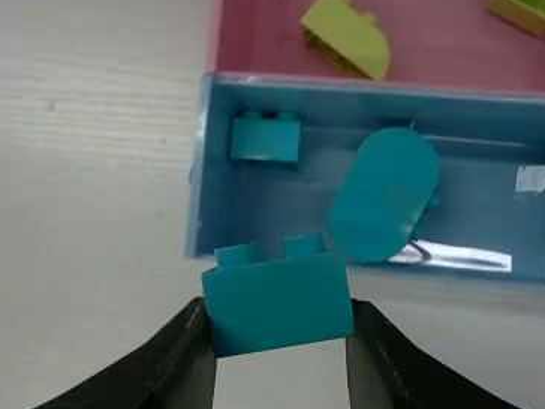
### Could you tell me whether the cyan lego at (x=291, y=300) would fit into a gap 4 cm wide?
yep

### What depth does the camera see the cyan lego at (x=291, y=300) at? Roughly is fine.
About 13 cm.

### how long is the cyan lego at (x=291, y=300)
Roughly is fine.
Roughly 3 cm.

